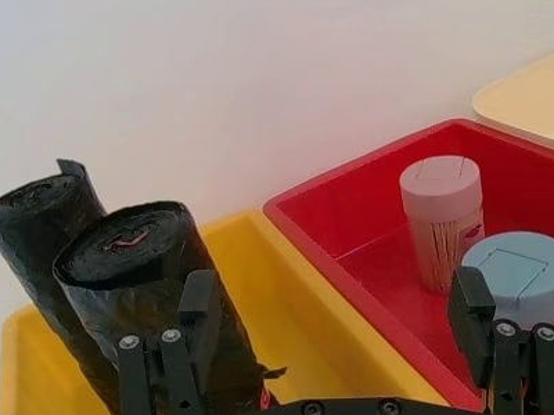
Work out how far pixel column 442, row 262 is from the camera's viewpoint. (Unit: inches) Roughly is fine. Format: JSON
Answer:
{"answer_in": 14}
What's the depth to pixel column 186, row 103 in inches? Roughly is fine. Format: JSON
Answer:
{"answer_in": 16}
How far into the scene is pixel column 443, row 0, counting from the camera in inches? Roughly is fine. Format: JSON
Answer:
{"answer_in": 19}
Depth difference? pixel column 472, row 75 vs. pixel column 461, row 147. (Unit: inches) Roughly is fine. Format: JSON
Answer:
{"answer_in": 3}
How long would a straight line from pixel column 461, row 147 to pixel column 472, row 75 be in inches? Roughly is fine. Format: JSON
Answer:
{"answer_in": 5}
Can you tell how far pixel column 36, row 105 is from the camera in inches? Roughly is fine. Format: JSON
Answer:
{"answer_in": 15}
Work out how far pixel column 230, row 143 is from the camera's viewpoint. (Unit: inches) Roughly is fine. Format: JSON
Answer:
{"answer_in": 17}
